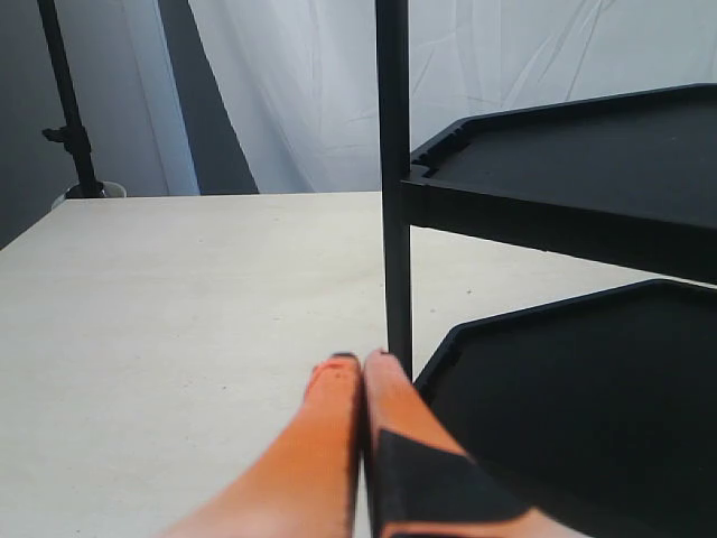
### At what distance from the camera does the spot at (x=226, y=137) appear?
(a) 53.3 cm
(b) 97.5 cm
(b) 97.5 cm

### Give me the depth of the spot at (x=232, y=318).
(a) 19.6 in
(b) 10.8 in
(a) 19.6 in

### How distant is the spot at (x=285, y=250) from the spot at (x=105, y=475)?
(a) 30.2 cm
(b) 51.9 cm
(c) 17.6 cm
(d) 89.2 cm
(a) 30.2 cm

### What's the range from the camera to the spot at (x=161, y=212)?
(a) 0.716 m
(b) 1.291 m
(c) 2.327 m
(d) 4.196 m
(a) 0.716 m

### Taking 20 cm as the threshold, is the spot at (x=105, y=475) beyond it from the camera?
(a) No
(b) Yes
(b) Yes

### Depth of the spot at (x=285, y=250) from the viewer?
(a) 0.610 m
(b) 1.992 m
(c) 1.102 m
(a) 0.610 m

